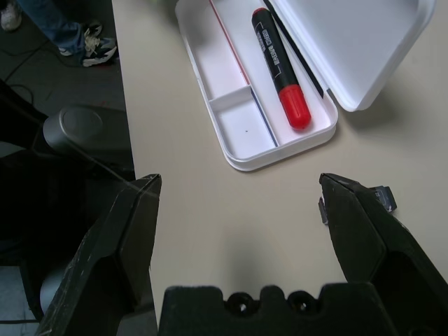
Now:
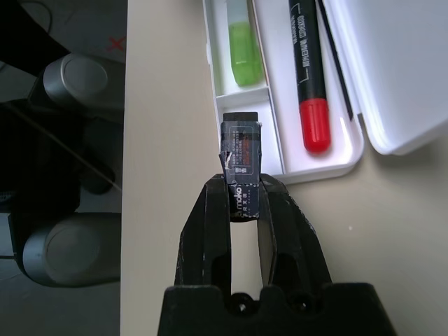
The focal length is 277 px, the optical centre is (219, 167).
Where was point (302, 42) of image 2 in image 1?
[269, 48]
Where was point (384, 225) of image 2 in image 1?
[371, 172]
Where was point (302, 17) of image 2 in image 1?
[265, 30]
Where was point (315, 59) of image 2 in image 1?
[283, 58]
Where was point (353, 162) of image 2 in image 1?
[332, 127]
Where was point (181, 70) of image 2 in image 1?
[174, 88]
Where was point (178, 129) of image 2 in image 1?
[180, 134]
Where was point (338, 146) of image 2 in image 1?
[317, 118]
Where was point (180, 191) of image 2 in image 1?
[191, 184]
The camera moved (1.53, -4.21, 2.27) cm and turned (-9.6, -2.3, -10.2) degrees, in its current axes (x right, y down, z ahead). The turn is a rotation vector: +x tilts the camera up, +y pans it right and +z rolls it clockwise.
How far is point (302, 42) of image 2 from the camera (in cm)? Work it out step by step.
In image 1: (269, 48)
Lens distortion: small
Corrected for the turn = (269, 48) rotated by (9.6, 2.3, 10.2) degrees = (312, 0)
Disparity in y = 0 − 42 = -42 px
Pixels from centre = 0 − 167 = -167 px
Depth = (focal length × move down − pixels from centre × move ahead) / disparity = (277 × (-4.21) − (-167) × 2.27) / (-42) = (-1166.17 − (-379.09)) / (-42) = -787.08 / (-42) = 18.7 cm
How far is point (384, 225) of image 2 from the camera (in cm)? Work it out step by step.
In image 1: (371, 172)
Lens distortion: small
Corrected for the turn = (371, 172) rotated by (9.6, 2.3, 10.2) degrees = (387, 154)
Disparity in y = 154 − 225 = -71 px
Pixels from centre = 154 − 167 = -13 px
Depth = (focal length × move down − pixels from centre × move ahead) / disparity = (277 × (-4.21) − (-13) × 2.27) / (-71) = (-1166.17 − (-29.51)) / (-71) = -1136.66 / (-71) = 16.0 cm
